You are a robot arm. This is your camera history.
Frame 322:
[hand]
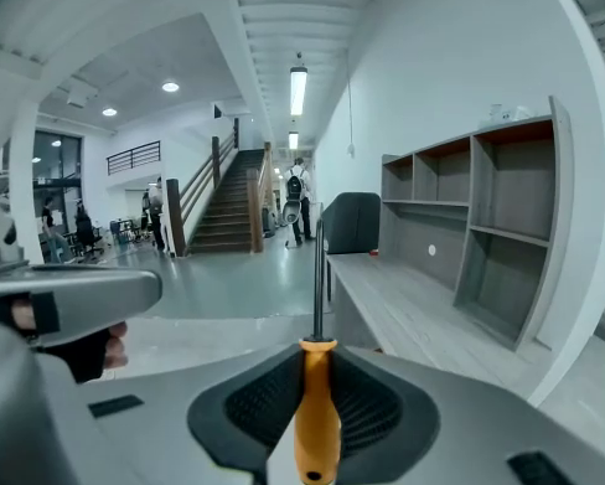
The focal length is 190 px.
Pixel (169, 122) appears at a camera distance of 3.598 meters.
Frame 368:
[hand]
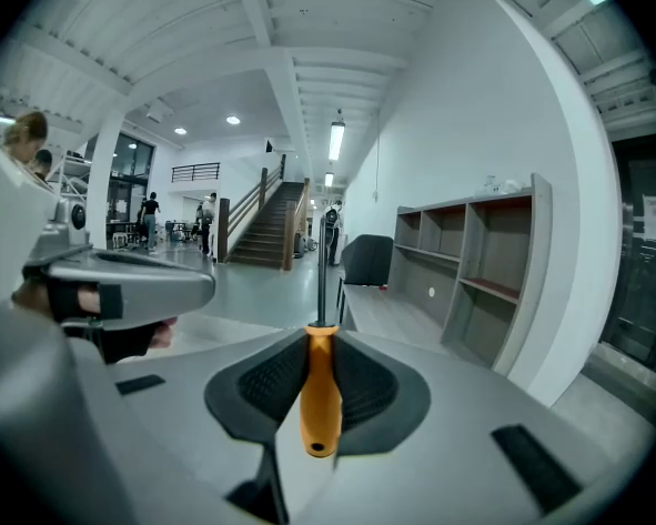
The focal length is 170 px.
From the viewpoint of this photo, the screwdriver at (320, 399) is 0.102 meters away.
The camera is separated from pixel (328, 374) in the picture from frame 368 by 0.102 meters.
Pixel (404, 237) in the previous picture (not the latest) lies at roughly 0.993 meters from the camera.
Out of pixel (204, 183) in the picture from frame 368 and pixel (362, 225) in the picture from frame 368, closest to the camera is pixel (362, 225) in the picture from frame 368.
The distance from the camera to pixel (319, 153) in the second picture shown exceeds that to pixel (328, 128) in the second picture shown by 0.974 meters.
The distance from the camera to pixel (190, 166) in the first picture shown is 3.365 meters.
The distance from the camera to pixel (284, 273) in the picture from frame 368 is 2.883 meters.
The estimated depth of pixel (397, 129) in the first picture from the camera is 0.972 meters.
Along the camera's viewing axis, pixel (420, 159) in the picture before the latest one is 0.676 meters out.
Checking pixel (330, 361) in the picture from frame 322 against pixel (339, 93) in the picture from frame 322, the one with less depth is pixel (330, 361) in the picture from frame 322.
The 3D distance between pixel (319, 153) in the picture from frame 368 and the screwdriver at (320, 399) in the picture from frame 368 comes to 4.079 meters.
